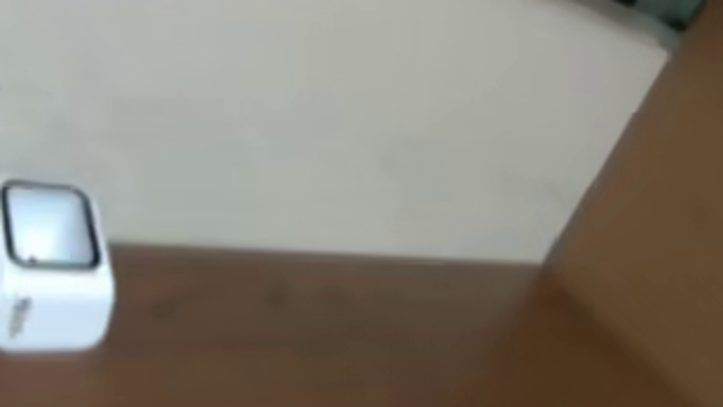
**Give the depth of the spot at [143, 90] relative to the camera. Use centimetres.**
65.4 centimetres

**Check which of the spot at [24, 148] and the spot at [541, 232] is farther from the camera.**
The spot at [541, 232]

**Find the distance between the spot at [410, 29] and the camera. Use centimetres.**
78.4 centimetres

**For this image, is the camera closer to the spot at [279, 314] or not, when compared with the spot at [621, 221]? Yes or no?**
Yes

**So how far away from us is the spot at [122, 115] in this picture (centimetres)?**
65.6 centimetres

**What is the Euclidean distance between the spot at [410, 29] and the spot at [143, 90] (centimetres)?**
28.2 centimetres

